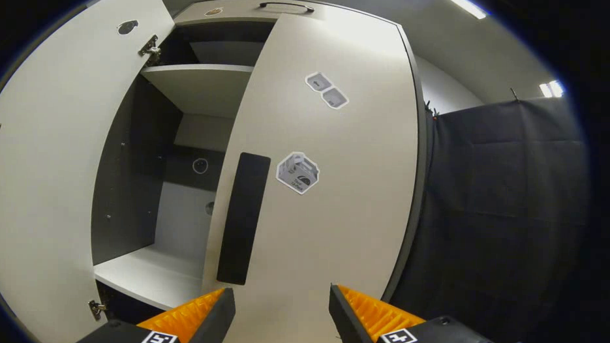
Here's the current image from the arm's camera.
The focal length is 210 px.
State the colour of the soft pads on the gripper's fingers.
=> Orange
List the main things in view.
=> Open cabinet, shelves, stickers, dark curtain, gripper fingers, ceiling lights
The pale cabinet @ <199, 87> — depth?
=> 34.9 cm
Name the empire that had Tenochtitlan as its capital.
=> The Aztec Empire
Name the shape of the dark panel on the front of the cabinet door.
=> Tall, narrow rectangle
